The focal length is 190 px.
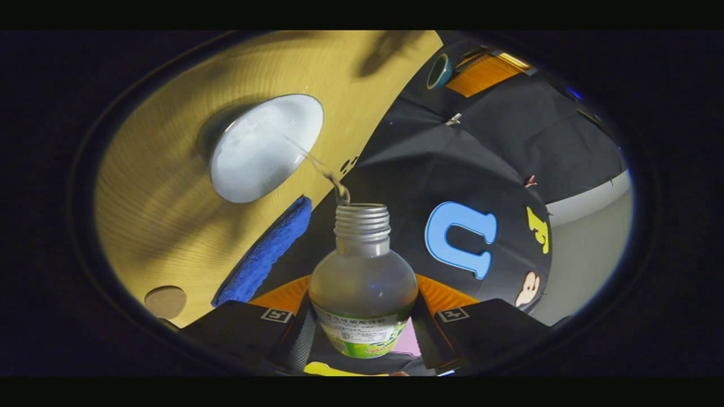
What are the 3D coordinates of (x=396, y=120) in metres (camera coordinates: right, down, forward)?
(0.110, -0.335, 0.530)

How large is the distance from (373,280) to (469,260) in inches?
19.38

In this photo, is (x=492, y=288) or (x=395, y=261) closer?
(x=395, y=261)

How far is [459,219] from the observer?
1.515 feet

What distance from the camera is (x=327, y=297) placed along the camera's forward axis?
0.082 meters

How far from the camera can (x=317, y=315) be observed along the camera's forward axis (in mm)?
91

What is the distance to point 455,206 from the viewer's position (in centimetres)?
46.7

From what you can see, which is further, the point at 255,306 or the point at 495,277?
the point at 495,277

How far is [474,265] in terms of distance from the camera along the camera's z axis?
1.444ft

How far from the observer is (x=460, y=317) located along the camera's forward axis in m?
0.060

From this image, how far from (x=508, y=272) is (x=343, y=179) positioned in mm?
659

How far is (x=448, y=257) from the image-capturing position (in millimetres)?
451

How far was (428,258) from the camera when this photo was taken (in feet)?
1.512

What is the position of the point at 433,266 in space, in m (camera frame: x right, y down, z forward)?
(0.197, 0.185, 0.455)

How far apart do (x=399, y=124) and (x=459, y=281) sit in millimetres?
593

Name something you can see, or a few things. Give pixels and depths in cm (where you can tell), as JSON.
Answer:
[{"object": "teacup", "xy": [266, 148]}, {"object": "bottle", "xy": [362, 277], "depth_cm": 8.2}, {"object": "towel", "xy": [266, 254]}, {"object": "lid", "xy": [439, 70]}]

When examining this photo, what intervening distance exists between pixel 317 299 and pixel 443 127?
2.048ft

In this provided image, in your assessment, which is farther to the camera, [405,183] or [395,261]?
[405,183]
